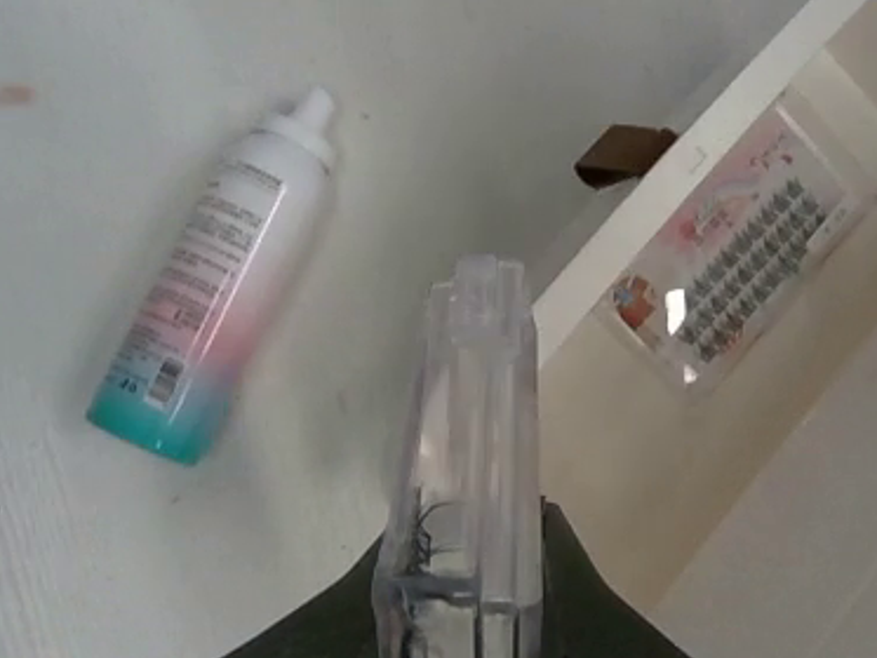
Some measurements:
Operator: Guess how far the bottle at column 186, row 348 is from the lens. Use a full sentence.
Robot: In camera coordinates, the bottle at column 186, row 348 has a depth of 33.8 centimetres.
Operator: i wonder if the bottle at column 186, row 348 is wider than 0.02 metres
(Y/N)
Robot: Y.
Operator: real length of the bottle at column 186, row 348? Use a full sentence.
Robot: From one end to the other, the bottle at column 186, row 348 is roughly 15.6 centimetres.
